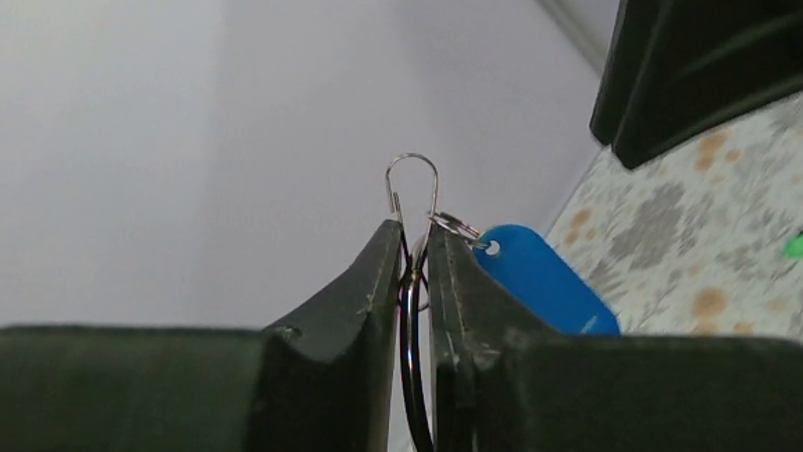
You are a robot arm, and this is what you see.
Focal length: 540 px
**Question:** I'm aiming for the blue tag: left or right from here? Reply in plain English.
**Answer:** Easy: right.

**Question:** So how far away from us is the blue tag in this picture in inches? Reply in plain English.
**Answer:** It's 5.3 inches away.

